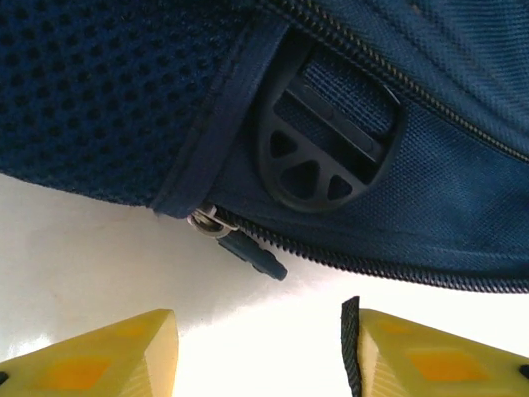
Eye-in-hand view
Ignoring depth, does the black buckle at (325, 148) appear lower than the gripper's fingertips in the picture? No.
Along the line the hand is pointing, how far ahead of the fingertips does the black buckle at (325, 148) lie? 0.8 centimeters.
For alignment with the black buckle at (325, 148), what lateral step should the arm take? Right by 1.3 centimeters.
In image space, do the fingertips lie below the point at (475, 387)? No.
